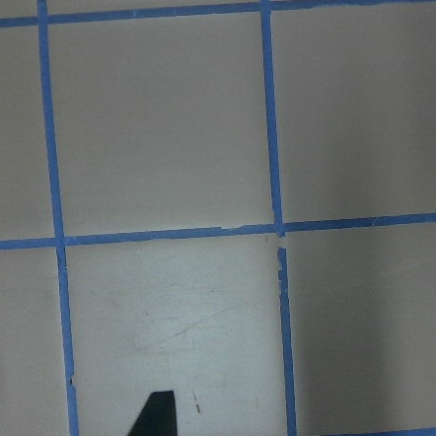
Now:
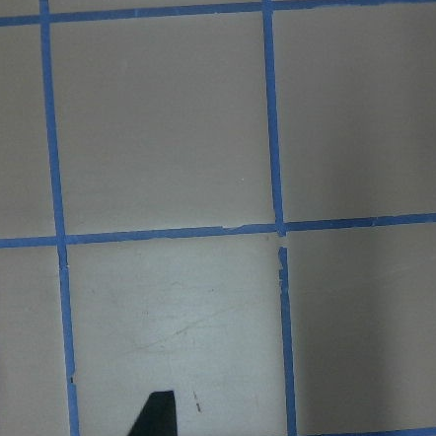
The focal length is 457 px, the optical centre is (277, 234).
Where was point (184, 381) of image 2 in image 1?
[184, 382]
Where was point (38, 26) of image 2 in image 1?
[37, 27]
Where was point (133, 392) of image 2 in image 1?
[133, 393]
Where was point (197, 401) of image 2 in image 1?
[197, 403]
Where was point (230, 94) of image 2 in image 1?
[228, 94]
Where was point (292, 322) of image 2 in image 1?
[291, 322]
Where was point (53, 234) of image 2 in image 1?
[52, 235]
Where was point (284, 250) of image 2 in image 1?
[283, 250]
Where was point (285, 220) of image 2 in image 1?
[284, 220]
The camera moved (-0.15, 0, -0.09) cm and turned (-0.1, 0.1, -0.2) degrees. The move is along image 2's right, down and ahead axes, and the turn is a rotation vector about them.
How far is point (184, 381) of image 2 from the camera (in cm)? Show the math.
In image 1: (184, 382)
Lens distortion: small
Corrected for the turn = (184, 382) rotated by (0.1, -0.1, 0.2) degrees = (183, 381)
Shift in x = 183 - 184 = -1 px, too small to triangulate
Estimated depth ≈ 51.2 cm
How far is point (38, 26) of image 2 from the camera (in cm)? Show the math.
In image 1: (37, 27)
Lens distortion: small
Corrected for the turn = (37, 27) rotated by (0.1, -0.1, 0.2) degrees = (37, 25)
Shift in x = 37 - 38 = -1 px, too small to triangulate
Estimated depth ≈ 49.4 cm
